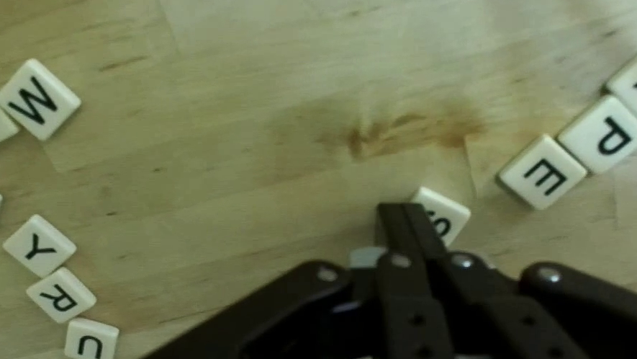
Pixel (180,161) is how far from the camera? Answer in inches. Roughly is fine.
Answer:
Somewhere near 7 inches.
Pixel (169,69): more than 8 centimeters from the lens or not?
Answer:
Yes
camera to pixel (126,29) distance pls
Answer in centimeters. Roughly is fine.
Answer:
It's roughly 15 centimeters from the lens.
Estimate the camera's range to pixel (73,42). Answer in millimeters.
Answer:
Its depth is about 154 millimeters.
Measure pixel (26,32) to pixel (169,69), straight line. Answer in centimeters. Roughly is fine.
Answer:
Straight line: 4 centimeters.
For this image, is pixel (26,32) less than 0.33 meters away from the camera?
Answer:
Yes
